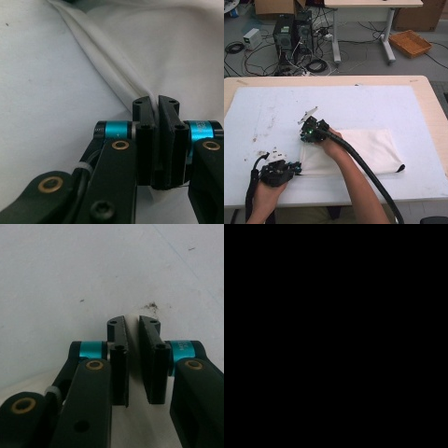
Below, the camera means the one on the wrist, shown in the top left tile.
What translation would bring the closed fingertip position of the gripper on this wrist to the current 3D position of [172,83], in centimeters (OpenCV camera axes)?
(1.2, -2.4, 0.5)

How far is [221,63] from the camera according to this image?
13.4 cm

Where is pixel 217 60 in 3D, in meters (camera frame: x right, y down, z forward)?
(0.075, -0.037, 0.136)

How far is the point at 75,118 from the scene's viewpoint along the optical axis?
11.2 cm

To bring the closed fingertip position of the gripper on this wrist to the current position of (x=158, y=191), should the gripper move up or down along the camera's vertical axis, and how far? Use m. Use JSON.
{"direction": "down", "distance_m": 0.026}

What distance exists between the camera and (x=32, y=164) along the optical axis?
0.322ft

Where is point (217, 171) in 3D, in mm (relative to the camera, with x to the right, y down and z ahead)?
(32, 18, 57)

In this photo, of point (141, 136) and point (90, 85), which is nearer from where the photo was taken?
point (141, 136)

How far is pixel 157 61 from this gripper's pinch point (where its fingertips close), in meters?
0.042

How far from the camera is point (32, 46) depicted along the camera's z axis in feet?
0.437

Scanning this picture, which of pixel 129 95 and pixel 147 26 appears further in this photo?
pixel 147 26

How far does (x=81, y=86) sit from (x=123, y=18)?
6.2cm

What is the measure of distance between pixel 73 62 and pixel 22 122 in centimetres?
4.7

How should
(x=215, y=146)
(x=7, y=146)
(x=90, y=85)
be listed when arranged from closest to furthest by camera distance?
1. (x=215, y=146)
2. (x=7, y=146)
3. (x=90, y=85)

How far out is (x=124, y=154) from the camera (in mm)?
67

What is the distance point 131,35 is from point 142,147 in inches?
3.41

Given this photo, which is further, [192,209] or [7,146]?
[7,146]

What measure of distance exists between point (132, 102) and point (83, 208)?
6.3 cm

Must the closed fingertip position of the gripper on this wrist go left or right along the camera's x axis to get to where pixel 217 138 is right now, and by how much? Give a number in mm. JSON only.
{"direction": "right", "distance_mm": 19}

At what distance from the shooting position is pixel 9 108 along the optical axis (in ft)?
0.364

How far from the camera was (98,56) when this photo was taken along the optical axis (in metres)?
0.120

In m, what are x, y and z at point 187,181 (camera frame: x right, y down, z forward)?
(0.031, 0.029, 0.082)

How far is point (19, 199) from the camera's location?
2.19 inches

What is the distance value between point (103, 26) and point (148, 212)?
0.116 metres

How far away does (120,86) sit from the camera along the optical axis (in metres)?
0.108

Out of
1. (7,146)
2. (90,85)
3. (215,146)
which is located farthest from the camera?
(90,85)

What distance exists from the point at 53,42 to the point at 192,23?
0.338 feet
